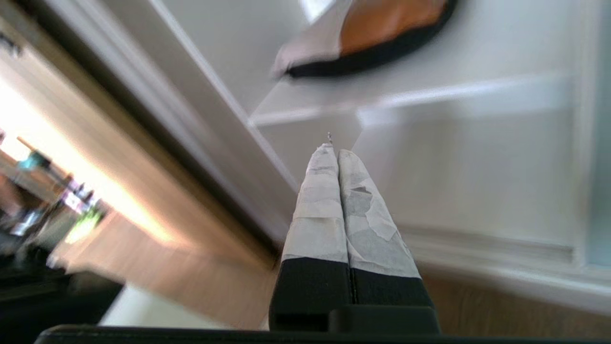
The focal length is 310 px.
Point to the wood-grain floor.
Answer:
(515,310)

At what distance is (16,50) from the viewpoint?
62.1 cm
